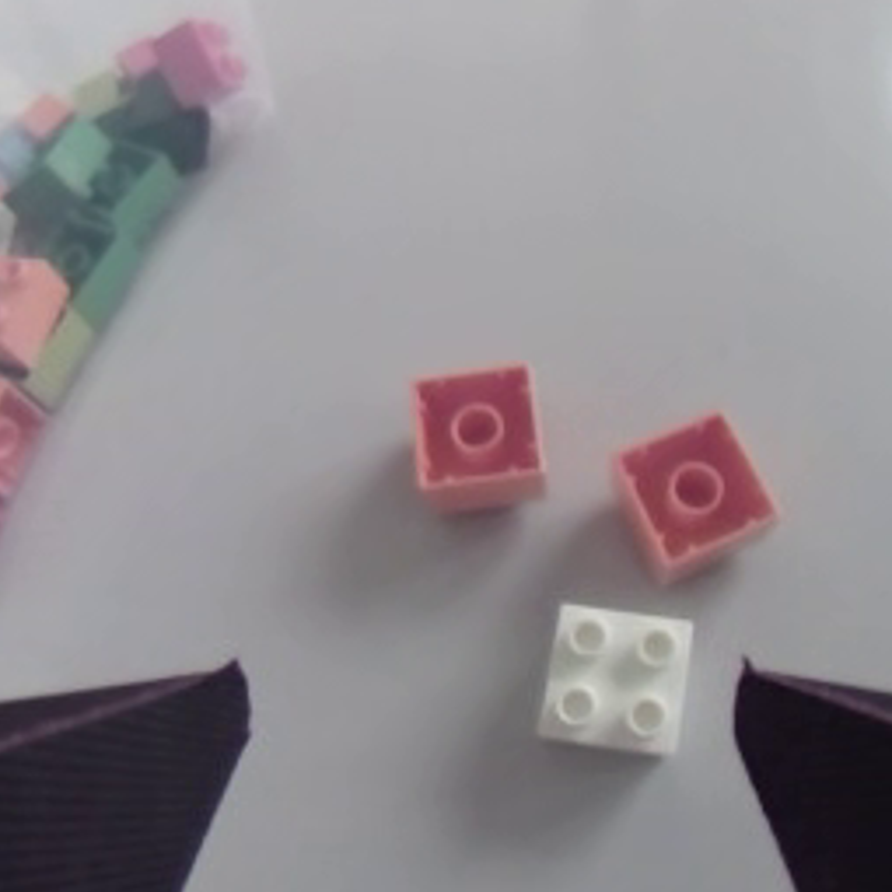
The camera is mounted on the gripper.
Depth to the orange bricks at (477, 439), please. Give it in mm.
About 207 millimeters from the camera.
Is the white brick at (620, 673)'s width under 20 millimeters? Return a boolean.
false
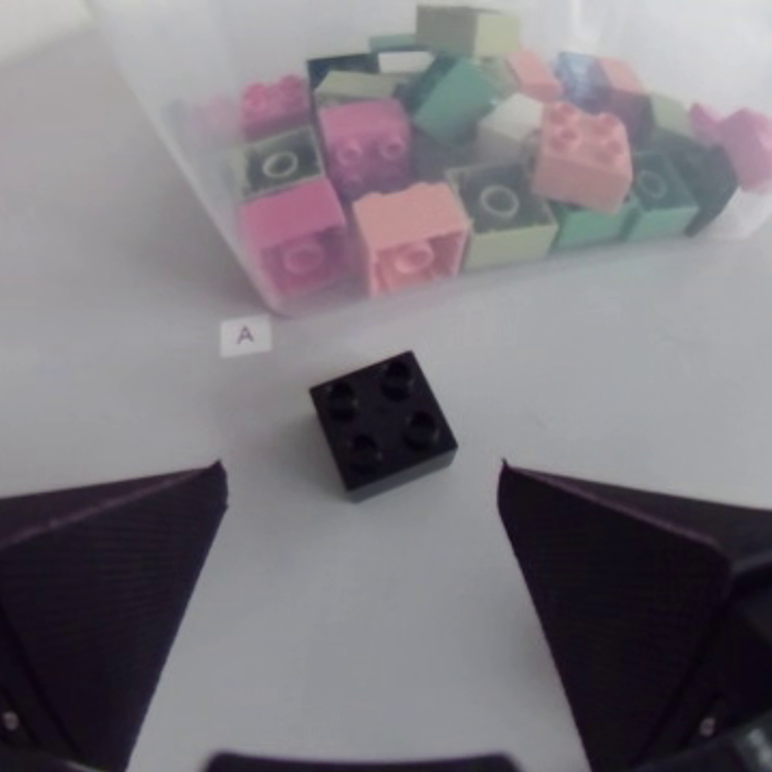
Depth to the black brick at (386, 433), please. Give it in mm.
About 127 millimeters from the camera.
Is the black brick at (386, 433)'s width under 50 millimeters? Return a boolean.
true
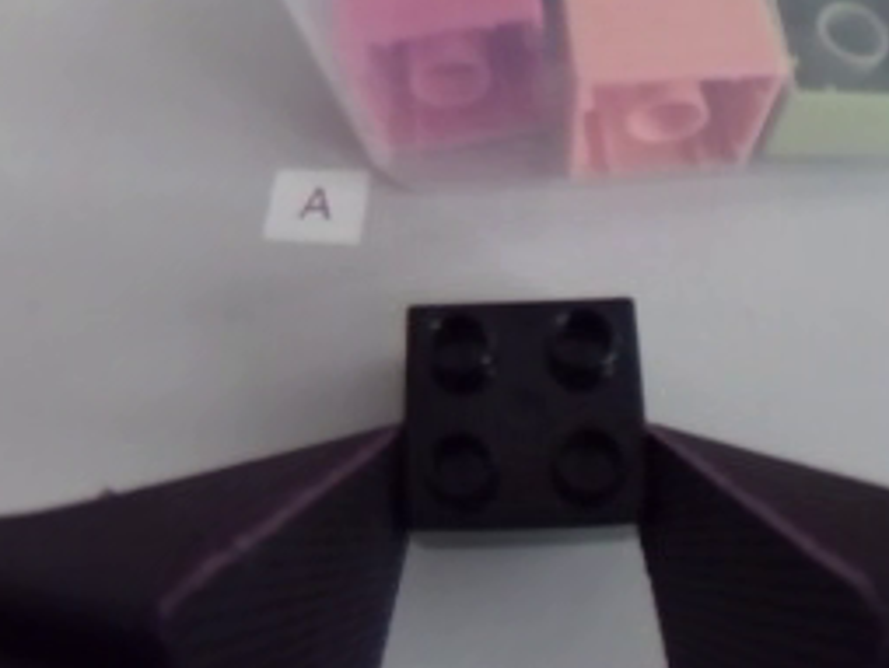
Depth to the small black duplo brick at (526, 403), please. Give it in mm.
About 100 millimeters from the camera.
Is the small black duplo brick at (526, 403)'s width under 60 millimeters? Return a boolean.
true
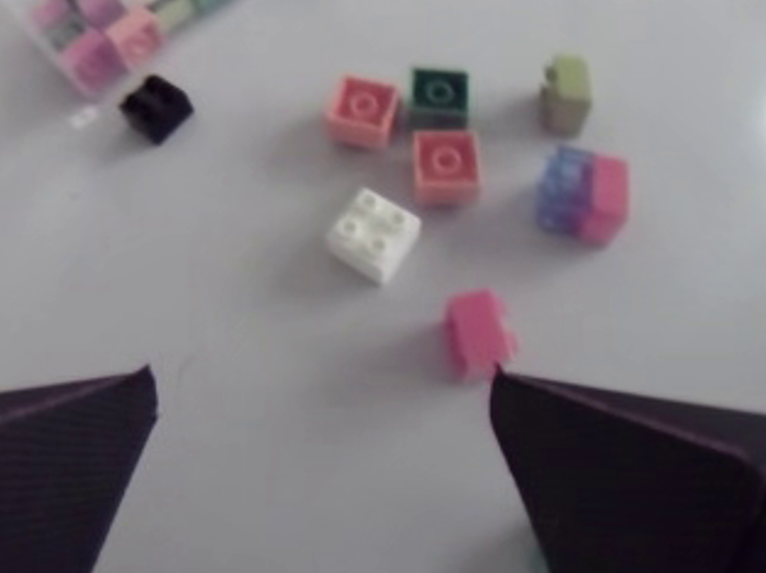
Depth to the red brick at (479, 327), please. Give it in mm.
About 215 millimeters from the camera.
